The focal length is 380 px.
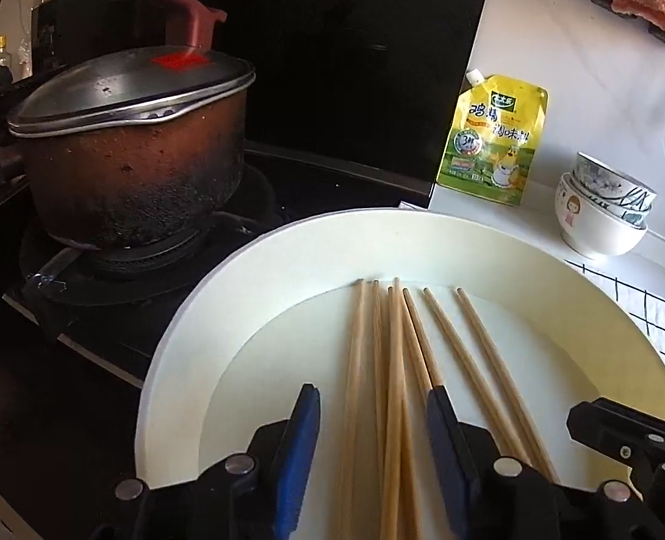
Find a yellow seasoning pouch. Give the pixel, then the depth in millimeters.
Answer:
[494, 141], 450 millimeters

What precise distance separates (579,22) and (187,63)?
47.0 cm

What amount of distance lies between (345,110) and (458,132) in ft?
0.499

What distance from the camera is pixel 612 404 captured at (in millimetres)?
130

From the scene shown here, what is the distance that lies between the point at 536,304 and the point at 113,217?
0.298m

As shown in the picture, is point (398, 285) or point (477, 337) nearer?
point (477, 337)

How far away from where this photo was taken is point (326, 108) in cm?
44.8

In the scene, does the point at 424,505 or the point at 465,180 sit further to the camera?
the point at 465,180

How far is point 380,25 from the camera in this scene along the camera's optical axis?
36.5cm

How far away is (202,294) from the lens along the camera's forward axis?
16.9cm

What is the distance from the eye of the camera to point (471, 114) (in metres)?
0.442

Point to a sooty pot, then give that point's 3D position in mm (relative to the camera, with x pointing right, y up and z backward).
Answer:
(131, 161), at (-116, 63, -186)

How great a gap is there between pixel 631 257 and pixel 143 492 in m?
0.630

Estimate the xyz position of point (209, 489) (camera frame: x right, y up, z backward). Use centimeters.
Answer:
(-2.8, -4.6, -6.8)

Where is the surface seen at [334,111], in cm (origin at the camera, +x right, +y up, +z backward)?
(-0.2, 20.2, -44.8)

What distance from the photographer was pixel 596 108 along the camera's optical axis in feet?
1.264

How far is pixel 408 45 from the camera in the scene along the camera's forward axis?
369mm

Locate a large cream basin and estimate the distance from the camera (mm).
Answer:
(179, 331), 153 mm

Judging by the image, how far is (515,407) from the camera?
196 mm

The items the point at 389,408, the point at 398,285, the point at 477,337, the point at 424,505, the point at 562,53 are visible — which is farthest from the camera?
the point at 562,53
